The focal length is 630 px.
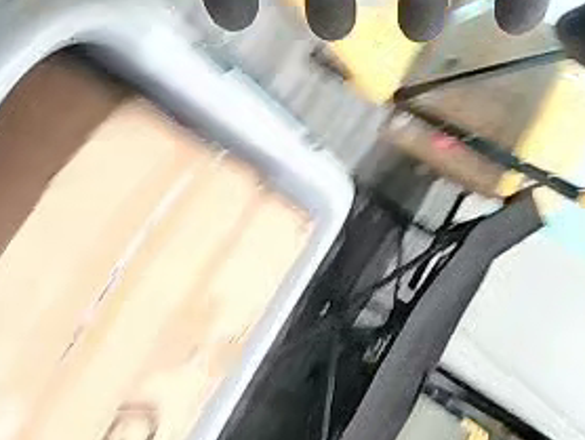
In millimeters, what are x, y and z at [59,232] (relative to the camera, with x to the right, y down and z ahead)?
(-103, 4, 312)

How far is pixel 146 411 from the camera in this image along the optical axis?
1.594 ft

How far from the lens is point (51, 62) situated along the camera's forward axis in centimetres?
29.8

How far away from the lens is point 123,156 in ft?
1.03

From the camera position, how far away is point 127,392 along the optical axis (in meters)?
0.45

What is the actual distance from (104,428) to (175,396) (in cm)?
7.6

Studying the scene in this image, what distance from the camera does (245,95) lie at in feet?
1.26

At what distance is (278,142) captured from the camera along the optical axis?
0.46 metres

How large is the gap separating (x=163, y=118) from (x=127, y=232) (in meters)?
0.06

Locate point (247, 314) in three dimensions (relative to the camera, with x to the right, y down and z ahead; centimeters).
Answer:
(-3.4, 7.6, 55.3)

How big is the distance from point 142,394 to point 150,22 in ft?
0.86

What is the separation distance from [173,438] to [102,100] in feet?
1.14

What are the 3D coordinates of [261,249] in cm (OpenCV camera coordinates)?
(-2.1, 2.2, 50.6)

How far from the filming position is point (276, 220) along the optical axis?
50.2 centimetres

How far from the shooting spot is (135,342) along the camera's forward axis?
1.369 feet

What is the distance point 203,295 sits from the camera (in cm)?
46.2
